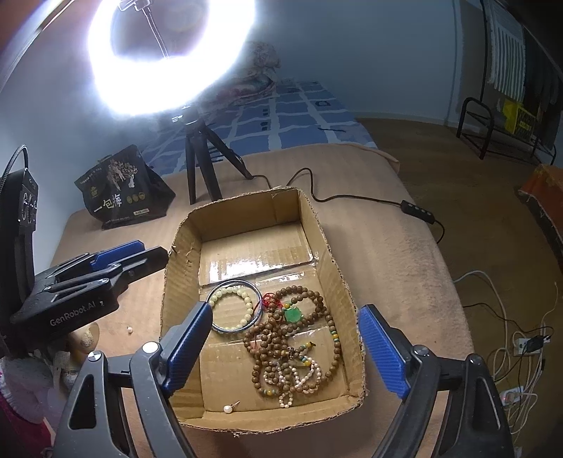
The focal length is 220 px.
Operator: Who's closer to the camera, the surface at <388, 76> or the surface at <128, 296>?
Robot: the surface at <128, 296>
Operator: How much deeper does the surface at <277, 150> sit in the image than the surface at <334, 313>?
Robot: 10.4 in
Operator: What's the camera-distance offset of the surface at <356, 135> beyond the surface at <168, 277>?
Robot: 11.5 in
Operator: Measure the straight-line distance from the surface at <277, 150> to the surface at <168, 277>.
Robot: 15.2 in
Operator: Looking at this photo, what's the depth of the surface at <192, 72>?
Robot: 7.6 in
